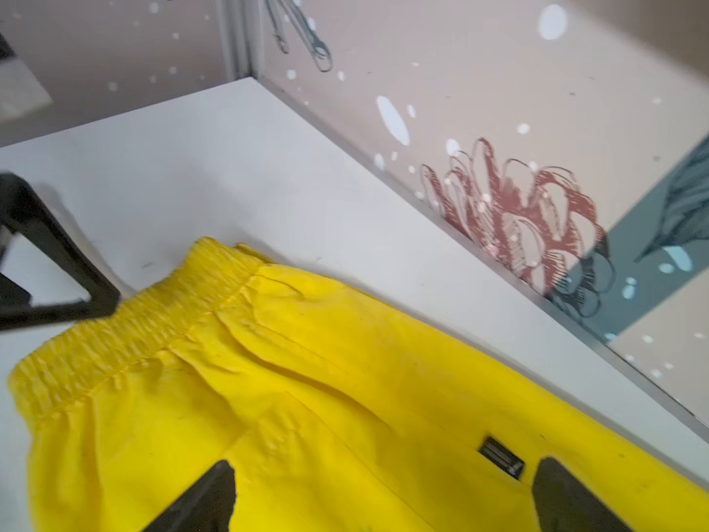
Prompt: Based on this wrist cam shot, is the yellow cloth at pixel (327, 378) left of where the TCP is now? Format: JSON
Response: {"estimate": true}

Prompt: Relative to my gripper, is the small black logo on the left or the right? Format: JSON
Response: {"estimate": "right"}

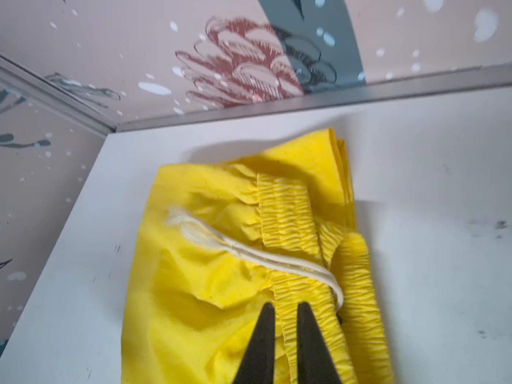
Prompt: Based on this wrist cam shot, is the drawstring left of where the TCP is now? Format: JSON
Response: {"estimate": true}

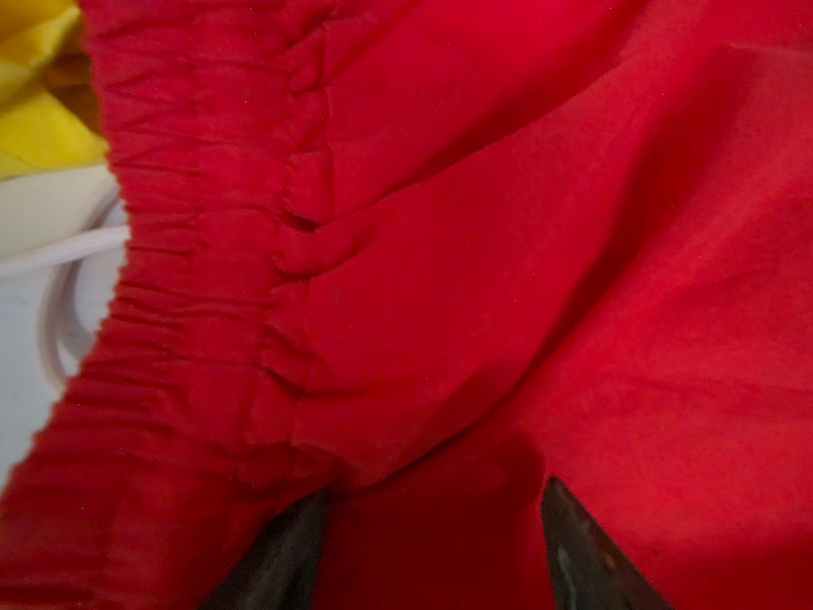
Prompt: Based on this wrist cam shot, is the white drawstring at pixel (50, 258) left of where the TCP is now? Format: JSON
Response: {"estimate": true}

